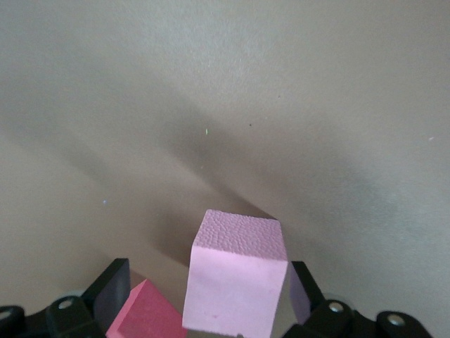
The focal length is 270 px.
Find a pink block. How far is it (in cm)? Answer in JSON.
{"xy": [238, 267], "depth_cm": 16.9}
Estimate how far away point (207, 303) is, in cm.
17.6
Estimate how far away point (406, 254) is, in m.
0.219
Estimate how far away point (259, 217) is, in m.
0.221
